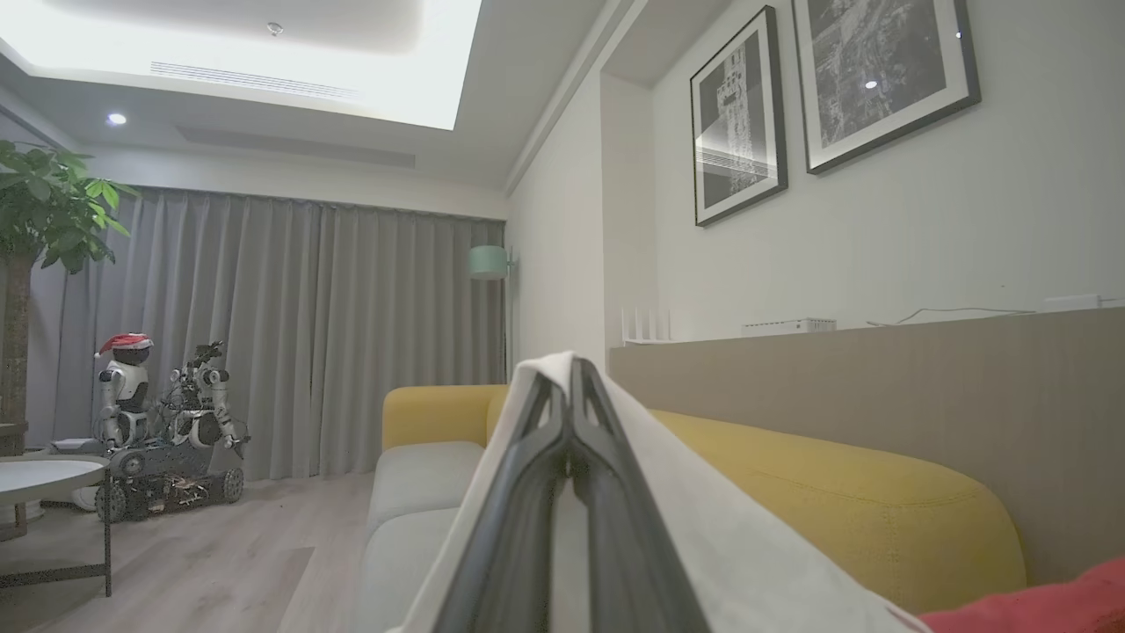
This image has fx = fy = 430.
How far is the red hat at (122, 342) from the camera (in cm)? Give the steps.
Physical span ≈ 26.2 cm
Edge pixels: (102, 347), (148, 338)
Span in pixels = √((148 - 102)² + (347 - 338)²) = 47 px
Depth = focal length × physical span / span in pixels = 430 × 26.2 / 47 = 239.7 cm
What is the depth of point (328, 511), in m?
2.36
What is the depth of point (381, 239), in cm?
343.1
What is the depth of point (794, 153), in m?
1.29
